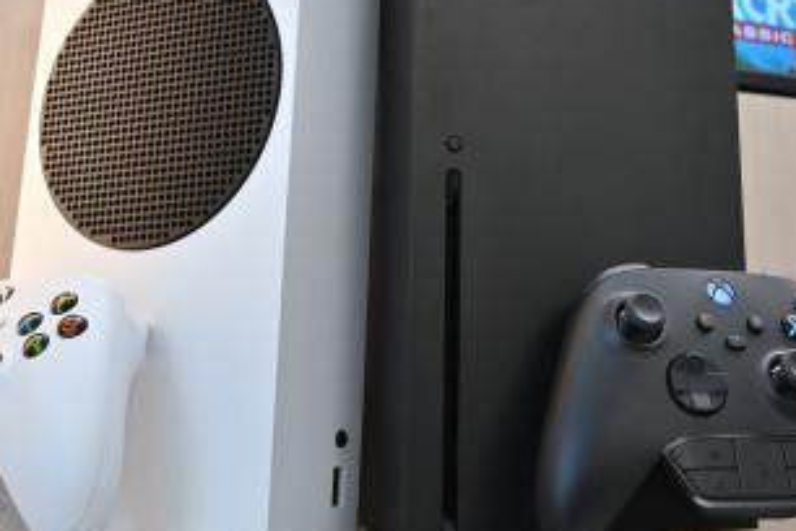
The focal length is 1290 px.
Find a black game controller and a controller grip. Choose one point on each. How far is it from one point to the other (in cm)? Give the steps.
Black game controller: at (711, 415), depth ≈ 48.8 cm
Controller grip: at (63, 482), depth ≈ 46.2 cm
Difference in the image plane ≈ 23.8 cm
Depth difference = 48.8 − 46.2 = 2.6 cm
Distance = √(difference in the image plane² + depth difference²) = √(23.8² + 2.6²) = 23.9 cm
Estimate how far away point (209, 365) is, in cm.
51.2
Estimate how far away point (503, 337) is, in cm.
52.6
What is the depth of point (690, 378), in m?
0.494
